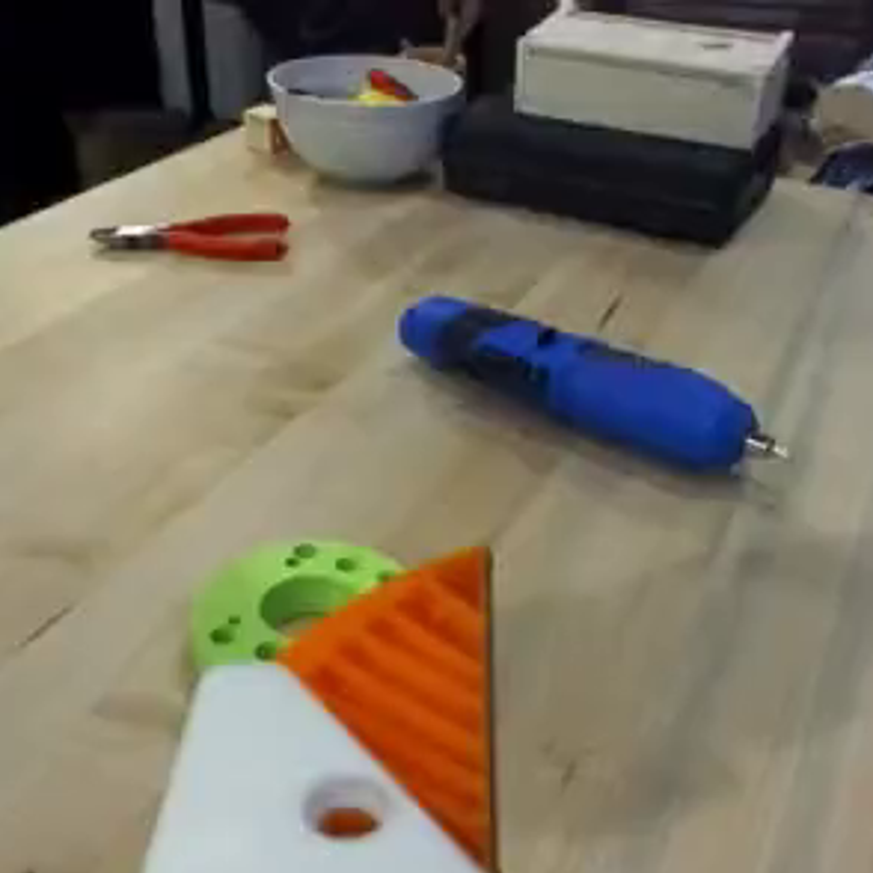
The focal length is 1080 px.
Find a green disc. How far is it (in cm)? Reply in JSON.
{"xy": [289, 580], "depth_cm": 42.3}
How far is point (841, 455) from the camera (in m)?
0.561
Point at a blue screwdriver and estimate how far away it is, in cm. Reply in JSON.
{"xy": [645, 402], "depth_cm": 52.2}
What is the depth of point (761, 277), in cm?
75.0
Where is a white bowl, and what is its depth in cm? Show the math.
Location: (360, 144)
Opposite edges: (280, 120), (443, 120)
Apparent size = 443 - 280 = 163 px
Real size ≈ 12.5 cm
Distance from the camera = focal length · real size / apparent size = 1080 · 12.5 / 163 = 82.8 cm
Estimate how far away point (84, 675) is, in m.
0.405
